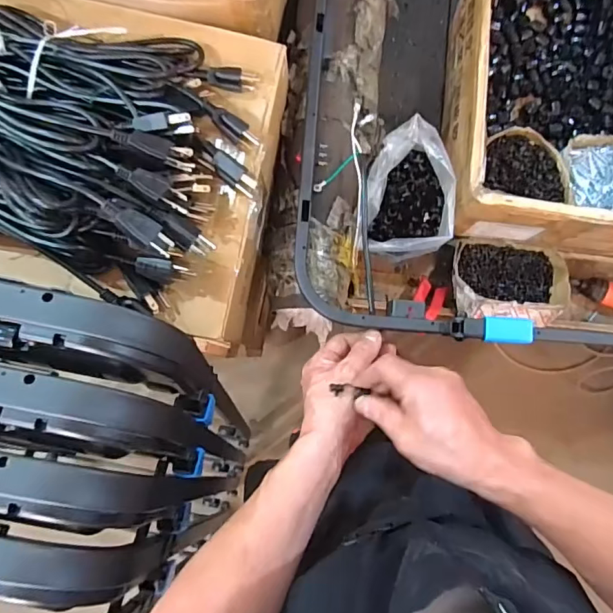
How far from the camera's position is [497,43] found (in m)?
0.788

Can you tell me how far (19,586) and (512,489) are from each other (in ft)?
1.306

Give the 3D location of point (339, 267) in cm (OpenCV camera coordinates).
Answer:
(4.5, -5.0, 60.9)

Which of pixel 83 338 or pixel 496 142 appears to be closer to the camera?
pixel 83 338

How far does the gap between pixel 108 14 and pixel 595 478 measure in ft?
5.322

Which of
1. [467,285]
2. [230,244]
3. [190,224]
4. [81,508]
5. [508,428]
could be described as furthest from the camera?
[508,428]

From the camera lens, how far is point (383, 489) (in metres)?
0.625

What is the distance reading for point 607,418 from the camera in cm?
143.6

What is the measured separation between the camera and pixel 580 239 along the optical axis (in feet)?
2.307

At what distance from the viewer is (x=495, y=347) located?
141.5 centimetres

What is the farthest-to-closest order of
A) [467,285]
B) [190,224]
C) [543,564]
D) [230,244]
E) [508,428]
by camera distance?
[508,428] → [467,285] → [230,244] → [190,224] → [543,564]

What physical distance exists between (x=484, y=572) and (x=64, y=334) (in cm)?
36.7

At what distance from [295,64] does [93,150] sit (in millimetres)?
278

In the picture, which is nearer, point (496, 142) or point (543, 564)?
point (543, 564)

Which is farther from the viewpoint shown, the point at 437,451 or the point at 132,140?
the point at 132,140

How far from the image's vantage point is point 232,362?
4.635 ft

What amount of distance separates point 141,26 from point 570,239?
0.648 meters

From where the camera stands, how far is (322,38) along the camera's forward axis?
58.2 centimetres

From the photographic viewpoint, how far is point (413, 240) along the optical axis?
25.42 inches

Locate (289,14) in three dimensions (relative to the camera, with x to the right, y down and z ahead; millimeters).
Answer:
(-19, -398, 650)

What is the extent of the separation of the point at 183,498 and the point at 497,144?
0.660 meters

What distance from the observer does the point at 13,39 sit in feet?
1.633

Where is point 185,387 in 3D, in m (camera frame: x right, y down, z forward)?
(-0.125, 0.084, 0.529)
